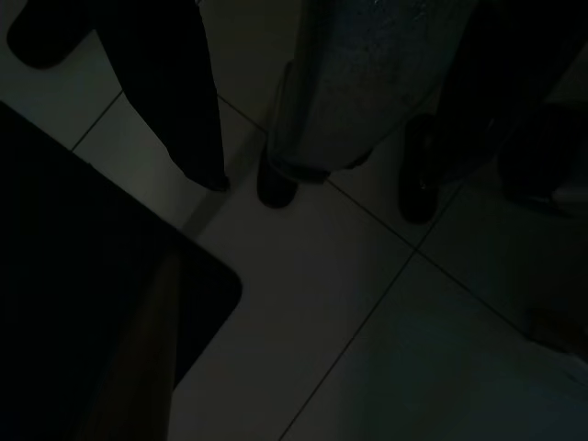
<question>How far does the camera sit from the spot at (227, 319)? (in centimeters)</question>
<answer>About 63 centimeters.</answer>
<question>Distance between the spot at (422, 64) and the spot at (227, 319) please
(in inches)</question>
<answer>About 22 inches.</answer>
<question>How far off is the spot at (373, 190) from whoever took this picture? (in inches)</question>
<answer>About 25 inches.</answer>
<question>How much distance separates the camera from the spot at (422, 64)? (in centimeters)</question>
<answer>About 13 centimeters.</answer>
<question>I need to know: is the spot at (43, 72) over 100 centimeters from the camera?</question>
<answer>No.</answer>
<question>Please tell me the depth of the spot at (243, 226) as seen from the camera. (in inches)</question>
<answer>About 25 inches.</answer>
